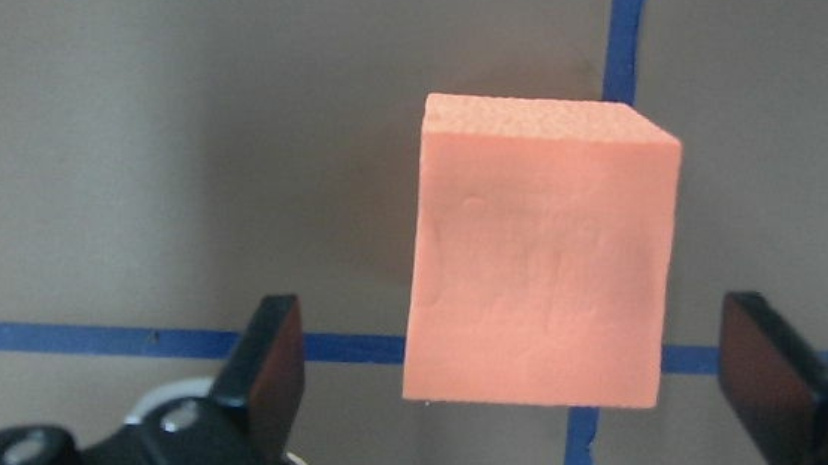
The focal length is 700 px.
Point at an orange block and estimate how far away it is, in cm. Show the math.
Position in the image: (546, 219)
Edges: (416, 243), (668, 262)
Size in the image = √((668 - 416)² + (262 - 243)²) = 253 px
Actual size ≈ 5.8 cm
Depth = focal length × actual size / size in the image = 700 × 5.8 / 253 = 16.0 cm
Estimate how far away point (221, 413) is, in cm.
10.5
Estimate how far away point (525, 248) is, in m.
0.160
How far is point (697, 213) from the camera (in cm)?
22.2
